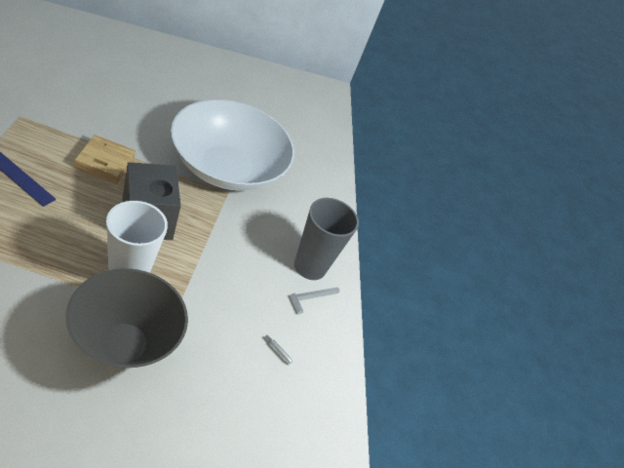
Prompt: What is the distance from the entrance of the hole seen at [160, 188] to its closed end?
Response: 1 cm

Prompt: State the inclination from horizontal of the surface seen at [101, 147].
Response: 2°

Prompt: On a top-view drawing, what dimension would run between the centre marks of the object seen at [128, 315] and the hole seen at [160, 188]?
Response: 20 cm

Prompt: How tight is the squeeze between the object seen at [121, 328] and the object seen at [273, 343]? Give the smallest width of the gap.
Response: 12 cm

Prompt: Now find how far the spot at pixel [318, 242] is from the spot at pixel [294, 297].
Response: 9 cm

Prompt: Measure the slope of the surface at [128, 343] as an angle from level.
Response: 0°

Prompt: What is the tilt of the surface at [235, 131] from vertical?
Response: 50°

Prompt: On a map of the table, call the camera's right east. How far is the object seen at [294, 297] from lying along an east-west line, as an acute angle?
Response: 24°

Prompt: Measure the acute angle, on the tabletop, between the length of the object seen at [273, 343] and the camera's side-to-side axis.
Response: 45°

